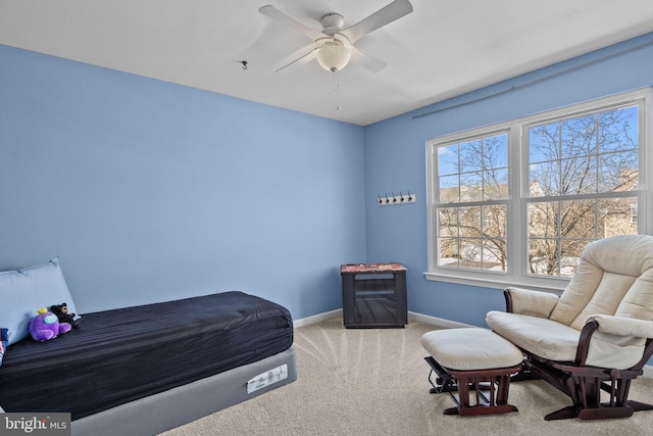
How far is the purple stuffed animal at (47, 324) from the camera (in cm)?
195.9
